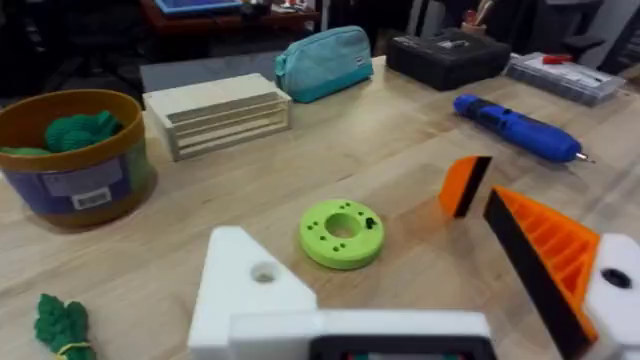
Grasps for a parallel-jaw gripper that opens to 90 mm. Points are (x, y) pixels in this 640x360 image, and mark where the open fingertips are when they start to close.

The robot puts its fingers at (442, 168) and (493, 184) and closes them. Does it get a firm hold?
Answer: Yes

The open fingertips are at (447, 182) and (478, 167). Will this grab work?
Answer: Yes

